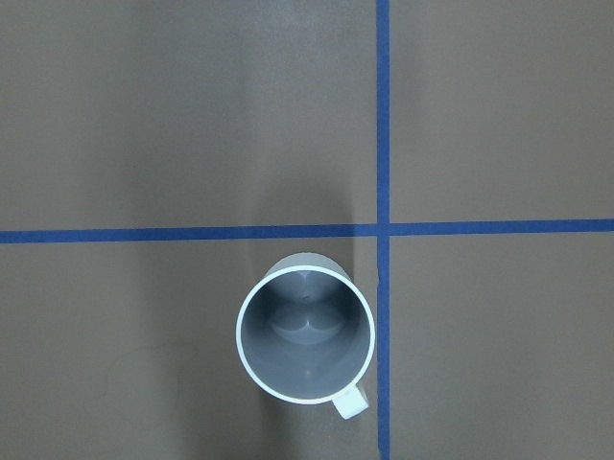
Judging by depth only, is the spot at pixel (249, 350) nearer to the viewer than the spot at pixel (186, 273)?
Yes.
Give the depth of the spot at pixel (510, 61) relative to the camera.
343 millimeters.
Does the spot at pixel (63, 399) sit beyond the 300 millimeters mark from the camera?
Yes.
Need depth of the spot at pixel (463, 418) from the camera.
366 millimeters.
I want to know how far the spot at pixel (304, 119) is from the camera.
347 millimeters.
